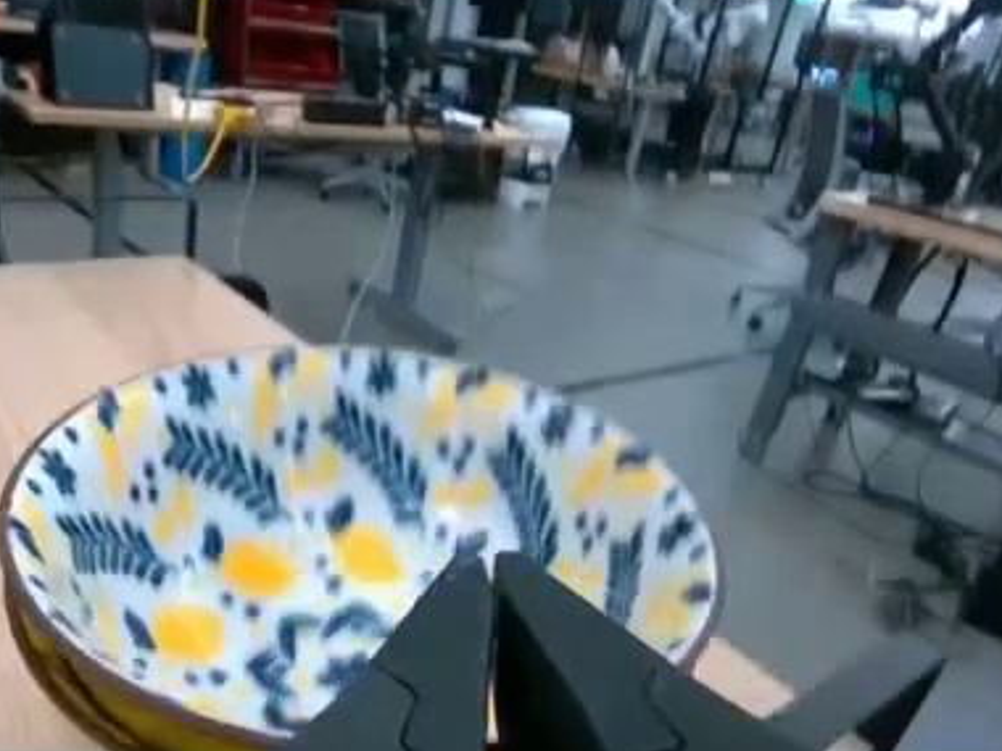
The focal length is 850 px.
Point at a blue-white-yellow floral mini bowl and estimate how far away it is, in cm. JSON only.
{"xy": [243, 504], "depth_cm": 19.8}
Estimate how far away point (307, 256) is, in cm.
363.9
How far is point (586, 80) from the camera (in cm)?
520.2
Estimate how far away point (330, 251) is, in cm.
376.4
